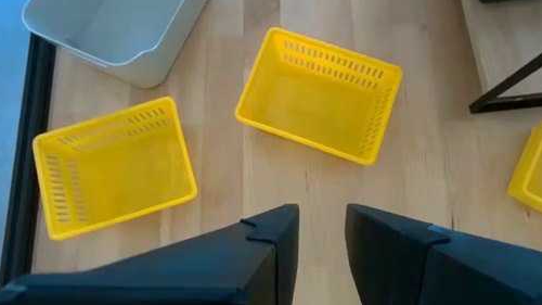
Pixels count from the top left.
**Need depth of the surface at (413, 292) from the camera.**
around 61 mm

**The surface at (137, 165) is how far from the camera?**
around 421 mm

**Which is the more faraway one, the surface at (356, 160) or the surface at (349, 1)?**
the surface at (349, 1)

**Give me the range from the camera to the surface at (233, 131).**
around 422 mm

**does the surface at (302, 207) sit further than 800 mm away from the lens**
no

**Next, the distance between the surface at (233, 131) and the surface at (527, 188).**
around 346 mm

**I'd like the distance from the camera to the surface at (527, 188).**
around 380 mm

